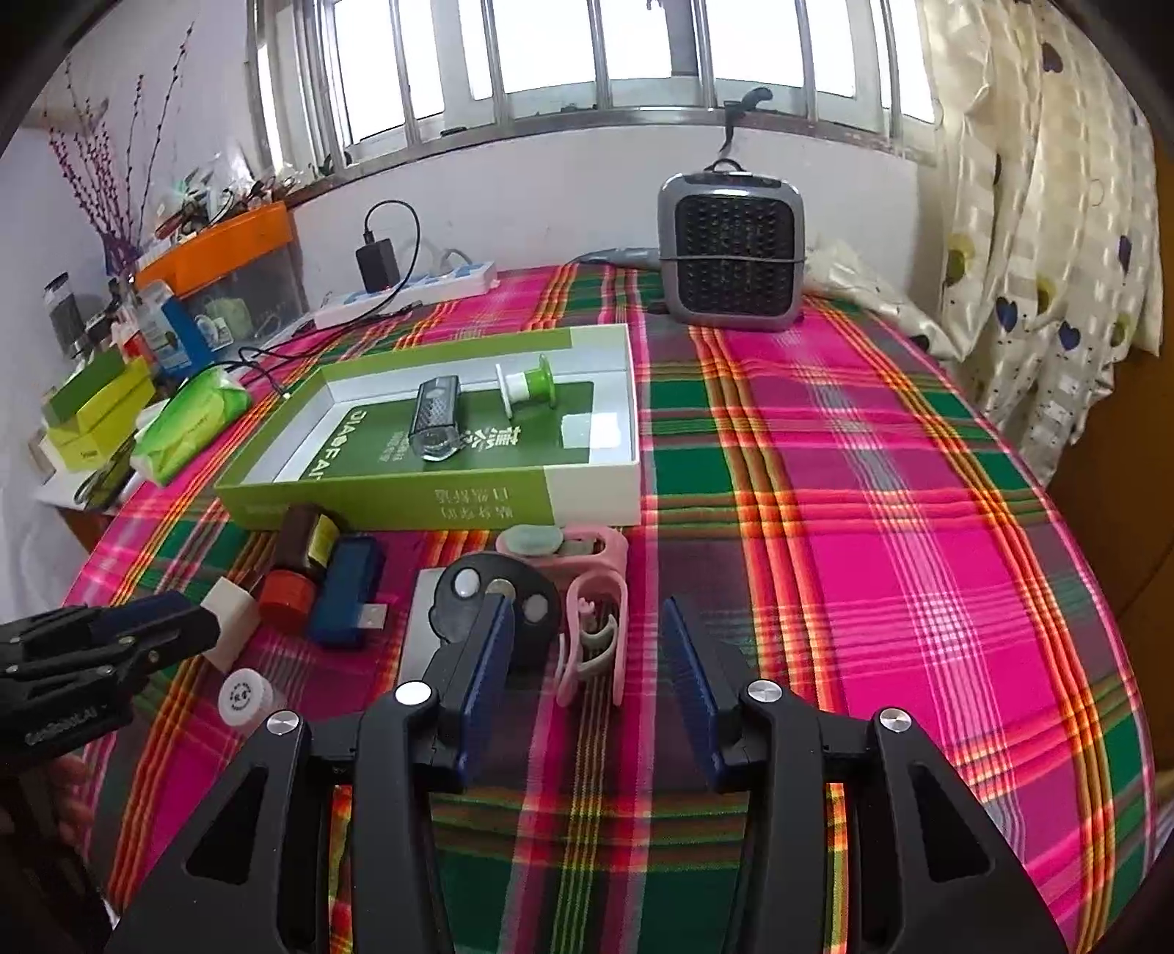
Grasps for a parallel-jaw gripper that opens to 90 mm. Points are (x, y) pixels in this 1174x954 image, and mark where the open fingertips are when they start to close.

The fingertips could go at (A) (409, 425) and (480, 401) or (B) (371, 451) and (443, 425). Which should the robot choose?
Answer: A

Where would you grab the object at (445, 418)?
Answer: [[404, 443], [482, 425]]

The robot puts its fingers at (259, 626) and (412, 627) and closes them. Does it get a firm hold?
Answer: Yes

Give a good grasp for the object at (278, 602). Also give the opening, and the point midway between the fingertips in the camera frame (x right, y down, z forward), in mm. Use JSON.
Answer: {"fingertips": [[259, 626], [412, 621]], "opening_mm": 82, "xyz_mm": [-107, 55, 161]}

